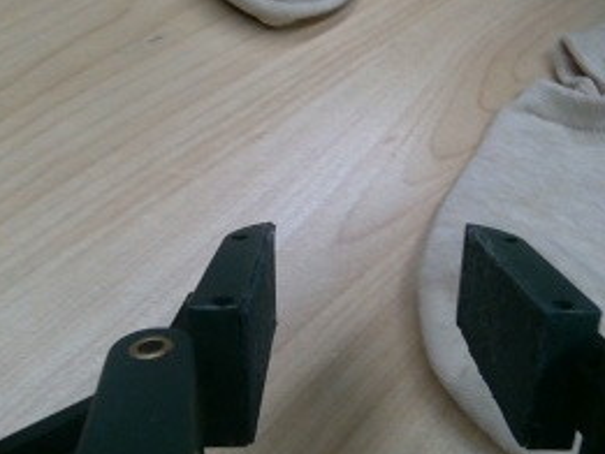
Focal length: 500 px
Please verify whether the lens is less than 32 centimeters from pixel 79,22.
yes

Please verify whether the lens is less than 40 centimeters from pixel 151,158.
yes

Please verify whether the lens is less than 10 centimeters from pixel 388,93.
no

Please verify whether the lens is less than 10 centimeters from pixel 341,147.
no

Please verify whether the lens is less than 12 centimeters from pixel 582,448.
yes

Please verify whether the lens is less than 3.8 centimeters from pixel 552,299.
no

